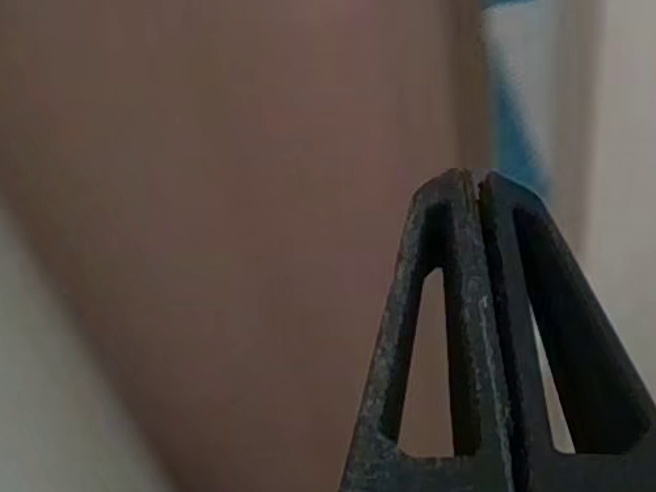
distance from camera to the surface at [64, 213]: 25 inches
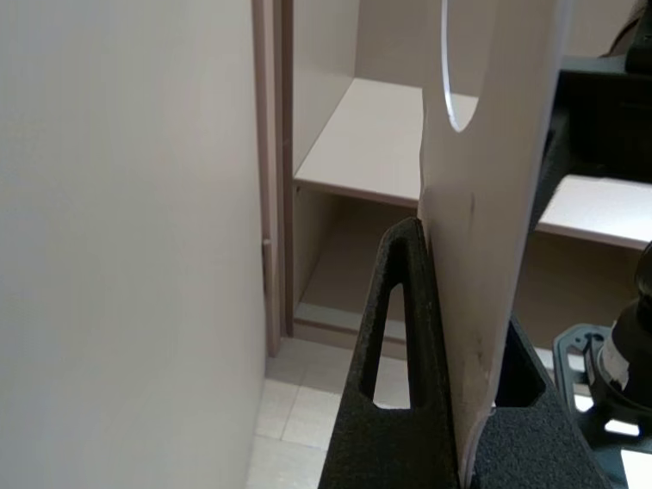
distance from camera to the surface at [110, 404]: 21 inches
